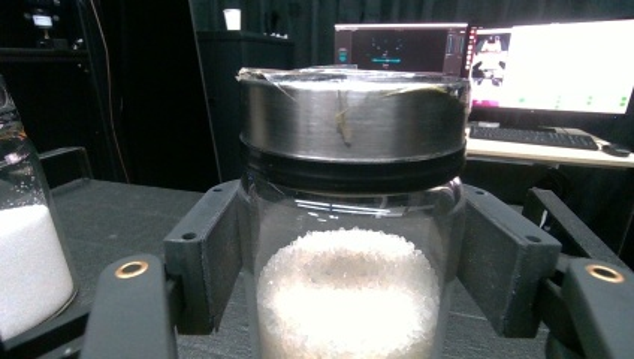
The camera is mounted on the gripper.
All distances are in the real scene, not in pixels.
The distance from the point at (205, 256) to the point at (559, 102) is 188.9 centimetres.
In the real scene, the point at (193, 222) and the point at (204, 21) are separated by 247.8 centimetres, point to point.
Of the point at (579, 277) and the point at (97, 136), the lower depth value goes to the point at (579, 277).
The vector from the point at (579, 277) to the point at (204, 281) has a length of 7.5 centimetres.
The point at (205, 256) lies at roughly 7.0 centimetres from the camera.
